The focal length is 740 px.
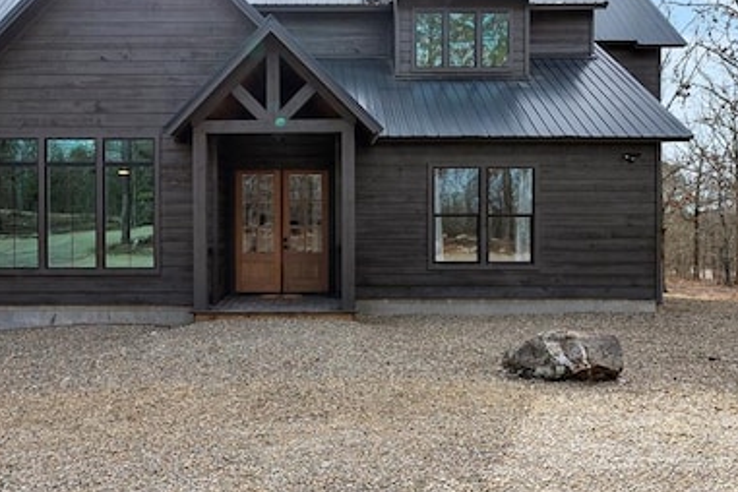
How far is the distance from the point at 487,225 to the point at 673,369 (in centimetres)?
482

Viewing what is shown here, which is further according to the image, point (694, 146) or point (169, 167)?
point (694, 146)

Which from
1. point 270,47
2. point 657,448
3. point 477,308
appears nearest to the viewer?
point 657,448

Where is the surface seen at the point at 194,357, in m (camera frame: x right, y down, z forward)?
(-2.04, 1.30, 8.56)

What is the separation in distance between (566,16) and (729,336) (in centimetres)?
726

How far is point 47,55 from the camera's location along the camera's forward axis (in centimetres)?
1126

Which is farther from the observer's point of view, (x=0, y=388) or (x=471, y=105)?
(x=471, y=105)

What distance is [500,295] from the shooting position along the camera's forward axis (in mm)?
12871

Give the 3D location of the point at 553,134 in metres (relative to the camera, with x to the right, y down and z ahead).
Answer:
(3.03, -1.85, 12.45)

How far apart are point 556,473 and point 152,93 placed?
349 inches

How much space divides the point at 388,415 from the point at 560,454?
5.05 ft

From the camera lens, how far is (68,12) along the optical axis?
11263 millimetres

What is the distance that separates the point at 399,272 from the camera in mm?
12758

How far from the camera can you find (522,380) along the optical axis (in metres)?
7.84

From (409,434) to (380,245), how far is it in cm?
718

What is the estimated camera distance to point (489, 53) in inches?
564

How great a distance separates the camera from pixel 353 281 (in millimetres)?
11382

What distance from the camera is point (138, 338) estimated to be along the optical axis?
10107 mm

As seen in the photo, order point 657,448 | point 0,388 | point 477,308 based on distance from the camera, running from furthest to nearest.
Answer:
point 477,308
point 0,388
point 657,448

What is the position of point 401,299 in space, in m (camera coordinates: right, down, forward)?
(0.55, 0.91, 12.77)

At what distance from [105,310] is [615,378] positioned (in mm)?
7570

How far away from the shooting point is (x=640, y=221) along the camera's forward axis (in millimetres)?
12967

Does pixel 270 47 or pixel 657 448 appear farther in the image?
pixel 270 47
